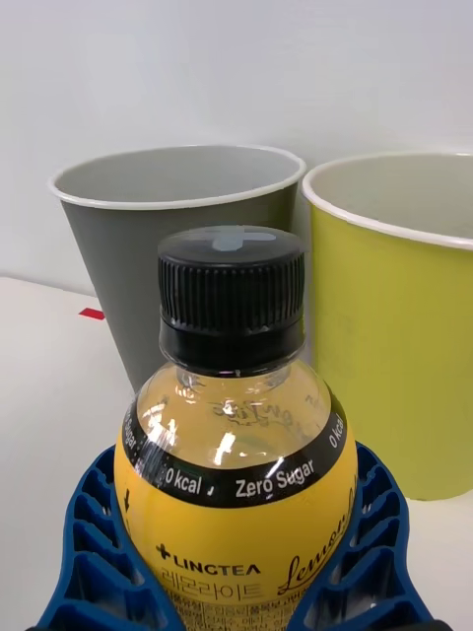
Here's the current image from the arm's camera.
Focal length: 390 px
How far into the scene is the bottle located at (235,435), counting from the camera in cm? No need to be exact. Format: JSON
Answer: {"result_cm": 9}
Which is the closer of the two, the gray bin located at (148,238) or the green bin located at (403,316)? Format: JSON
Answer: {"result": "green bin"}
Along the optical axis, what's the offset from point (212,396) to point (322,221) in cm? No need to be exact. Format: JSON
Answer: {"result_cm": 14}
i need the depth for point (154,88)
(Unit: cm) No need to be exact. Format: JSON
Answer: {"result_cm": 40}
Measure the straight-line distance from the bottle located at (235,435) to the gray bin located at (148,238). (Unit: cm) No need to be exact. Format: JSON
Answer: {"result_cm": 19}
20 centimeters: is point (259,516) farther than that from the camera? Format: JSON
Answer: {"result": false}
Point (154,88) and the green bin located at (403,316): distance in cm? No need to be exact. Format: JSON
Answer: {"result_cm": 35}
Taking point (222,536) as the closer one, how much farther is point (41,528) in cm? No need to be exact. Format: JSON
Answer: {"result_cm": 22}
